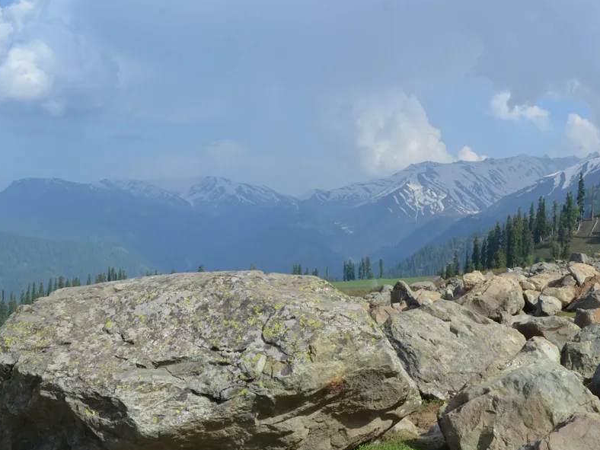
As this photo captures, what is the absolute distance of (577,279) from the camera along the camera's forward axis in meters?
47.1

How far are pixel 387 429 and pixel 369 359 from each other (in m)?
2.92

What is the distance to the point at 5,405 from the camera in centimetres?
1425

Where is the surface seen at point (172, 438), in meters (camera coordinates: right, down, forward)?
(-2.84, 4.76, 12.38)

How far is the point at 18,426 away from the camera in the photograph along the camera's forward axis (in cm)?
1463

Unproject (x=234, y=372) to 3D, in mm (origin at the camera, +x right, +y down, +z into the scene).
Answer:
(-1489, 3405, 12720)

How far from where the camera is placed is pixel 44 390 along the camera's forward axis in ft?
42.9

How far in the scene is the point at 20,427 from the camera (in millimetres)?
14656

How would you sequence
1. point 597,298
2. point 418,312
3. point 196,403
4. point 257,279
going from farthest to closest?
1. point 597,298
2. point 418,312
3. point 257,279
4. point 196,403

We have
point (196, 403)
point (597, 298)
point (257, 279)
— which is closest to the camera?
point (196, 403)

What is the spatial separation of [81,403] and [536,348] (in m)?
15.6

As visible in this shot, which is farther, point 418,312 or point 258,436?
point 418,312

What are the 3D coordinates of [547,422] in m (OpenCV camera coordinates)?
(6.48, 5.20, 14.10)

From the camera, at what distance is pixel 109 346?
1359 centimetres

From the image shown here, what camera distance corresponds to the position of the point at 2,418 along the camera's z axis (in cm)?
1465

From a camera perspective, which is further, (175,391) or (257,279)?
(257,279)

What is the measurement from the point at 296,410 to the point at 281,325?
6.62 ft

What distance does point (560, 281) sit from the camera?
48.1 metres

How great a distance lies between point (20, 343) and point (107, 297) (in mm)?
2285

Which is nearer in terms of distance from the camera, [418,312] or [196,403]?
[196,403]

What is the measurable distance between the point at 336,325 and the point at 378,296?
4682 centimetres

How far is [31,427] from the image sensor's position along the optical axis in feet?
47.8

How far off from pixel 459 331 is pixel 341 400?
10.9 meters
